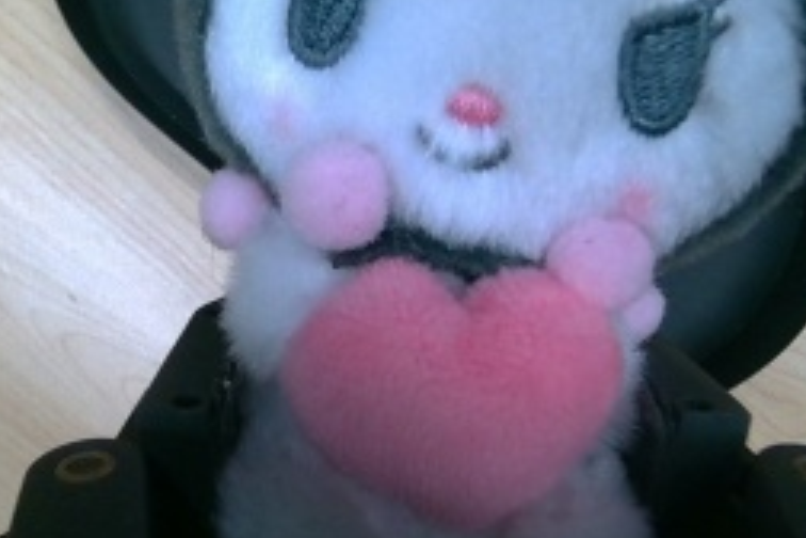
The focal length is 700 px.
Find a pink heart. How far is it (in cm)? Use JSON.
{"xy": [452, 392], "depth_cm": 6.8}
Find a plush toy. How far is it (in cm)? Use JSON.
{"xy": [513, 116], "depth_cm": 6.7}
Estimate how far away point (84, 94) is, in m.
0.258
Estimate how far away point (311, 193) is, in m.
0.068
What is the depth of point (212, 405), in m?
0.078
